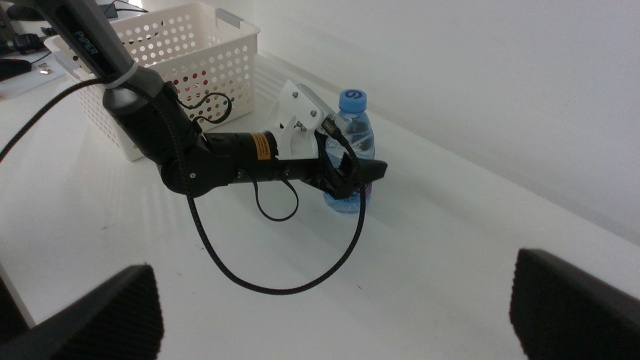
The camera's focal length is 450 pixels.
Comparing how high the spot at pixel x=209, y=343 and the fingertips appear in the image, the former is lower.
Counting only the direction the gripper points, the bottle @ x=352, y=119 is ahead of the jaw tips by 16.3in.
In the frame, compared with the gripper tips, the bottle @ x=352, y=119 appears higher.
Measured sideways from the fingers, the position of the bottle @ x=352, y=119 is 1.2in right.
